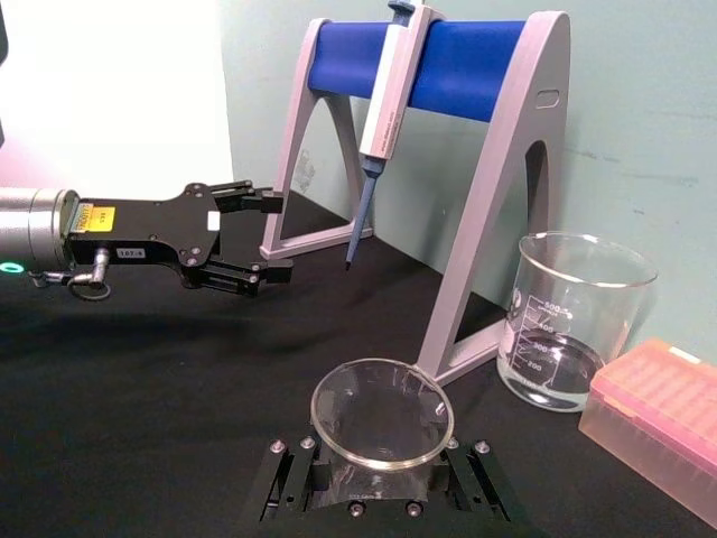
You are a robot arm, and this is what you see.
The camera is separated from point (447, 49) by 13.4 in.
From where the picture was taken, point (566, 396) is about 13.1 in away.
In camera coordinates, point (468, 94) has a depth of 12.8 in.
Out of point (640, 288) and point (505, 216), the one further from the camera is point (505, 216).
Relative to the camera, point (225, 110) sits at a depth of 39.8 in.
